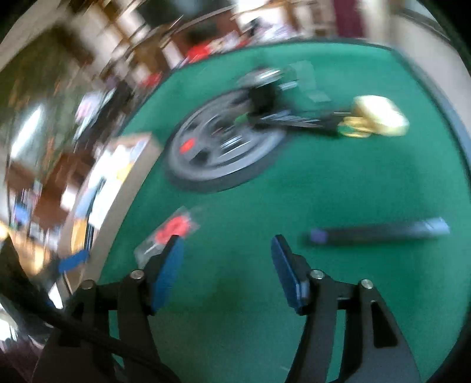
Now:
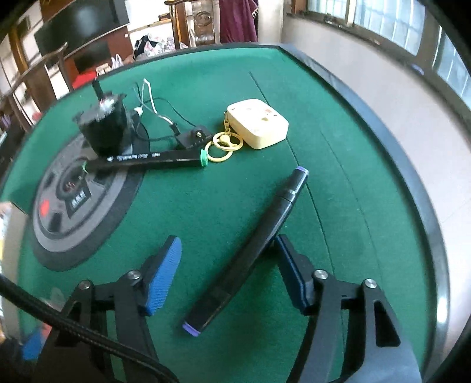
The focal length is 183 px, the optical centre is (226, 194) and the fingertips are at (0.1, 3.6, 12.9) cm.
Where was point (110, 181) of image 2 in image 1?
[266, 133]
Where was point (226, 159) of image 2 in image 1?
[356, 136]
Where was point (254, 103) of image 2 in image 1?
[381, 99]
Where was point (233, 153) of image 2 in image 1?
[362, 133]
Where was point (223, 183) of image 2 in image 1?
[354, 151]
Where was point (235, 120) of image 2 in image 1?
[364, 108]
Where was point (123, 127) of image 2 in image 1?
[277, 95]
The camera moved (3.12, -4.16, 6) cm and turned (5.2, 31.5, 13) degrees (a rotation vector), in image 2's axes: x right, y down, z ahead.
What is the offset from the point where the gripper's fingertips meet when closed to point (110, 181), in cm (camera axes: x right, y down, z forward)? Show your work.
Same point in image 1: (266, 133)
Lens distortion: too large to triangulate
Depth by eye ≈ 16.7 cm
Right of the camera ≈ -12.5 cm
Down from the camera ≈ -1.4 cm
Offset = (right, down, depth) - fingertips = (-12.5, -1.4, 16.7) - (0.1, 3.6, 12.9) = (-12.6, -5.0, 3.8) cm
Would closing now pinch that exact spot? no
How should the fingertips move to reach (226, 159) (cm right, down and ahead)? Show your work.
Same point in image 1: (356, 136)
Lens distortion: too large to triangulate
Depth by eye ≈ 17.1 cm
Right of the camera = (x - centre x) × depth / focal length = (226 - 226) × 17.1 / 183 = 0.0 cm
Down from the camera = (y - centre y) × depth / focal length = (159 - 194) × 17.1 / 183 = -3.3 cm
Offset = (right, down, depth) - fingertips = (0.0, -3.3, 17.1) - (0.1, 3.6, 12.9) = (-0.1, -6.9, 4.2) cm
Would closing now pinch that exact spot? no
